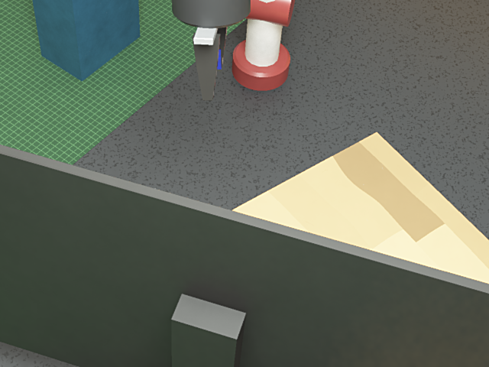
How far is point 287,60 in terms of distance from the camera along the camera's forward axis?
1.249 metres

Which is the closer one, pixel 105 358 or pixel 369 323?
pixel 369 323

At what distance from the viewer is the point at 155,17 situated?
2.555 meters

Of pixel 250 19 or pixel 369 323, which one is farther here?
pixel 250 19

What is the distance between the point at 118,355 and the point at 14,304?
0.111 metres

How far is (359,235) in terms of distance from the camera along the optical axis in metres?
1.107

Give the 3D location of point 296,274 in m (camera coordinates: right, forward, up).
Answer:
(0.038, 0.647, -0.068)

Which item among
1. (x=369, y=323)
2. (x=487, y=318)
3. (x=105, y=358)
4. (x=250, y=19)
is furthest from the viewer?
(x=250, y=19)

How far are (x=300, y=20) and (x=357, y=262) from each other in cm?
80.5

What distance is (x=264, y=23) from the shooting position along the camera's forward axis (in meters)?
1.175

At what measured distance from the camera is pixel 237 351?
28.50 inches

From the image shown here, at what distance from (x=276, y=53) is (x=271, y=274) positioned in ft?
2.066

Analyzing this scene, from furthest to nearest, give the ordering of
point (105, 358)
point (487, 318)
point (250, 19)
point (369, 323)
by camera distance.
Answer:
point (250, 19)
point (105, 358)
point (369, 323)
point (487, 318)

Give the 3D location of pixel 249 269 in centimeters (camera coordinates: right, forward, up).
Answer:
(0.4, 66.1, -6.5)

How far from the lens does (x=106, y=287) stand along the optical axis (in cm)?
74.8

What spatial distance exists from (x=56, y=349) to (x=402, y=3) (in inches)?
32.20

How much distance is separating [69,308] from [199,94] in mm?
515

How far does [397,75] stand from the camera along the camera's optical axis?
129.3cm

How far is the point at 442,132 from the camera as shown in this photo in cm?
122.7

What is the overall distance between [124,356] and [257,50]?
530 mm

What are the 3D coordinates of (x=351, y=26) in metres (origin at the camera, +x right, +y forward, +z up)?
(0.165, 1.354, 0.243)

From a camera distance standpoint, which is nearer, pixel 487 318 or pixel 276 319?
pixel 487 318

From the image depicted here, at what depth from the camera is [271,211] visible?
3.684 ft
